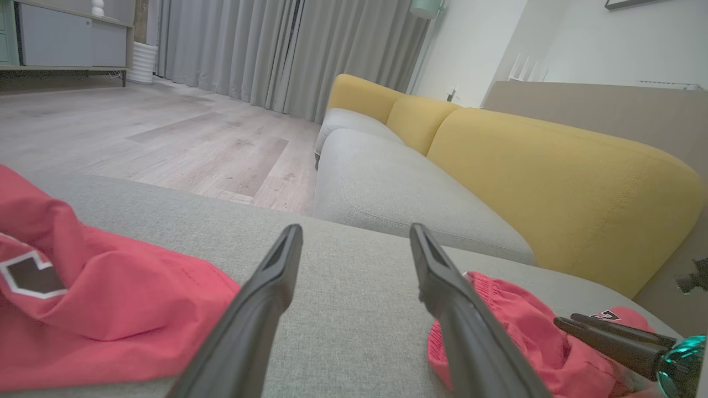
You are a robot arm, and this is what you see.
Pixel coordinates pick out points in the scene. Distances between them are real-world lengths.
1. Report the point-to-point distance between point (459,97) and point (210,250). Roughly is fine.
224 cm
2. Report the point-to-point distance between point (319,228) and point (447,82). Roughly is fine.
242 cm
3. Report the point-to-point distance between point (270,187) and point (566,360). Roughly is fine.
129 cm
4. Check which of point (210,250) and point (515,121) is farther from the camera.
Point (515,121)
5. From where the camera is, is point (566,360) the more distant one compared to point (319,228)? Reply YES or NO.
NO
